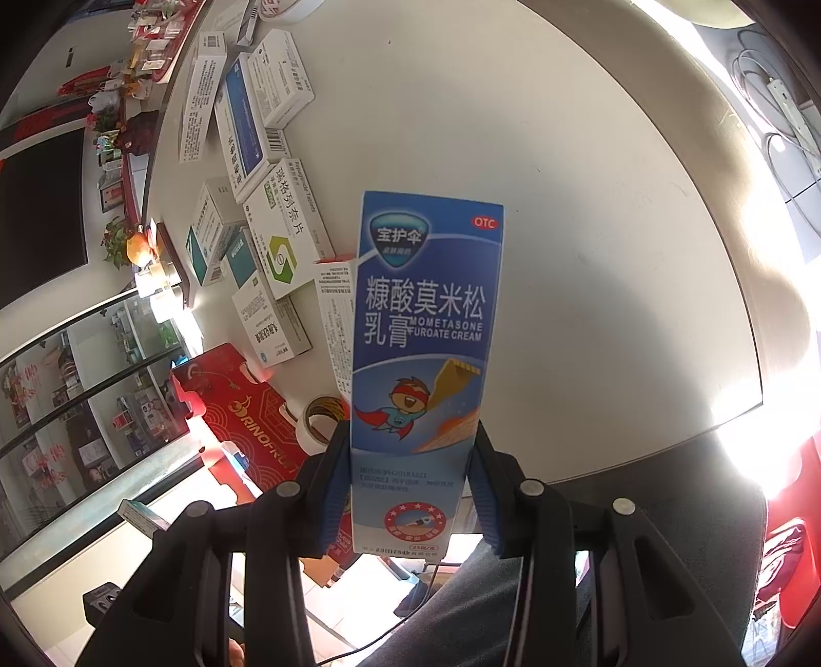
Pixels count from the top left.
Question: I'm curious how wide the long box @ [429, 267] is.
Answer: 4.0 cm, roughly.

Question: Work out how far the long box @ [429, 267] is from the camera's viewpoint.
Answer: About 8.8 cm from the camera.

